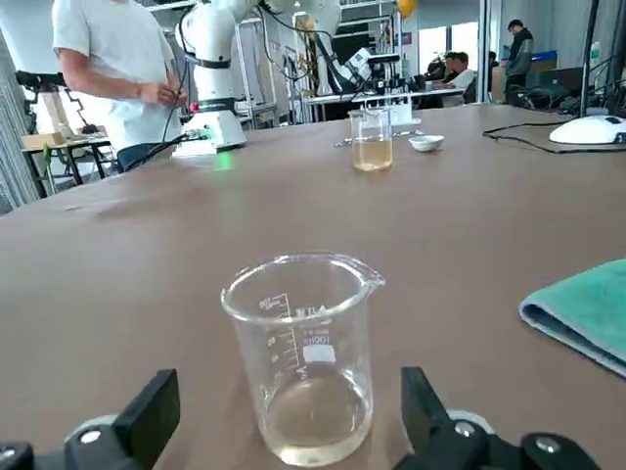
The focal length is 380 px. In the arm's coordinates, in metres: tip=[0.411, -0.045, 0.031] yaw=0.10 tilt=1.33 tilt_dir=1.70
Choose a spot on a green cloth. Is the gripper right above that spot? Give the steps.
Green cloth: pixel (586, 307)
Spot straight below the gripper: (293, 369)
Error right in the picture ≈ 0.160 m
Error up in the picture ≈ 0.059 m
Picture right, in the arm's axes = (cos(yaw), sin(yaw)) = (cos(0.10), sin(0.10)) = (0.995, 0.100)
Picture up, in the arm's axes = (-sin(yaw), cos(yaw)) = (-0.100, 0.995)
Move = error right × picture right + error up × picture up = 0.160 × (0.995, 0.100) + 0.059 × (-0.100, 0.995) = (0.153, 0.075) m
Goal = tip + move = (0.411, -0.045) + (0.153, 0.075) = (0.564, 0.030) m
Distance to move = √(0.153² + 0.075²) = 0.170 m
Lined up (within 0.02 m)? 0.170 ≥ 0.02, so no
